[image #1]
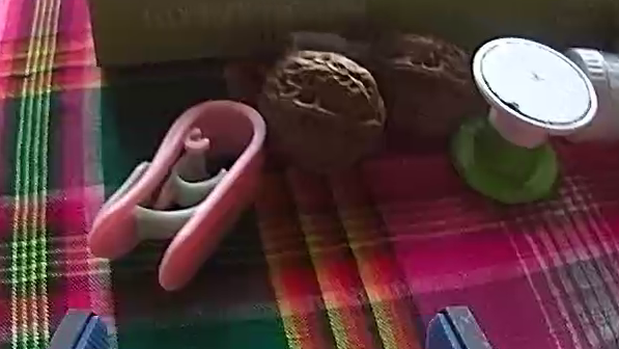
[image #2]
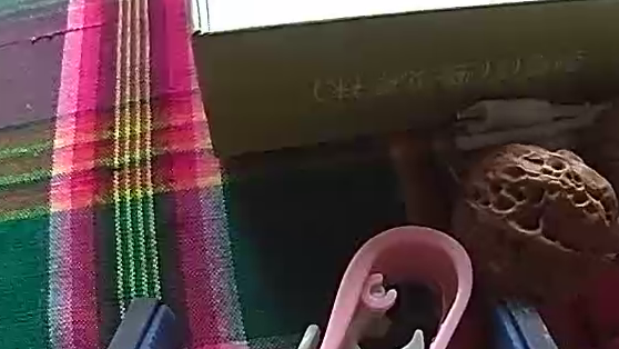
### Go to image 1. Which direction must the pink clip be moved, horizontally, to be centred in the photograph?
Right.

